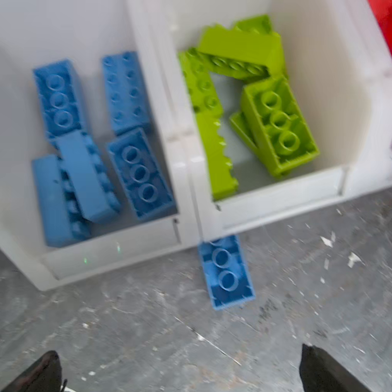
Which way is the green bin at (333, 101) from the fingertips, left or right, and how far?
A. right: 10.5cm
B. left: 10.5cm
A.
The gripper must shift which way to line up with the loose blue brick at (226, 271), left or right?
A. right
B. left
A.
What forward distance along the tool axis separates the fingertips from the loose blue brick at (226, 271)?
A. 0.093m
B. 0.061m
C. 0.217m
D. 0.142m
A.
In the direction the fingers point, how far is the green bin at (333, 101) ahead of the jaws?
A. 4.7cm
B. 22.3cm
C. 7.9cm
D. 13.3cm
D.
